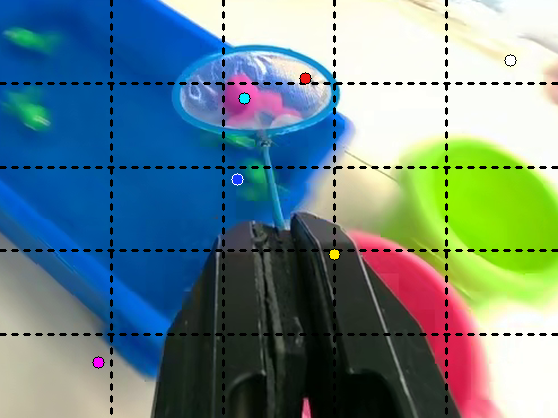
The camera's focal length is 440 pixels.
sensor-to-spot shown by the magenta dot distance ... 0.236 m
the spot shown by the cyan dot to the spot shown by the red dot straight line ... 0.028 m
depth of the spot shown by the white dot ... 0.600 m
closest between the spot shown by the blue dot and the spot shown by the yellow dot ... The spot shown by the yellow dot
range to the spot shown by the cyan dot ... 0.197 m
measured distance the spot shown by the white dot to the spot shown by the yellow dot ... 0.642 m
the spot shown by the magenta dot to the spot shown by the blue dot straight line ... 0.153 m
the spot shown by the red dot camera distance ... 0.195 m
